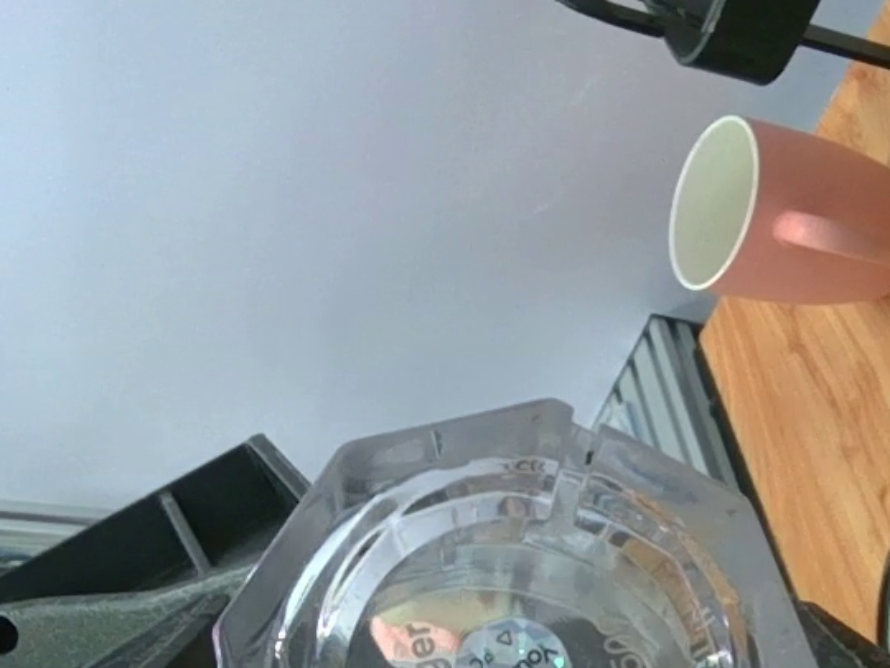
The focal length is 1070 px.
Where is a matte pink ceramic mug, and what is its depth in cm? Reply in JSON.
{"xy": [796, 218], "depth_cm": 47.2}
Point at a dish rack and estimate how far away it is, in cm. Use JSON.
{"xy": [737, 28], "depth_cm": 19.2}
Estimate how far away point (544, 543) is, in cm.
12.0
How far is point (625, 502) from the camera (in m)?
0.121
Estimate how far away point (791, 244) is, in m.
0.477
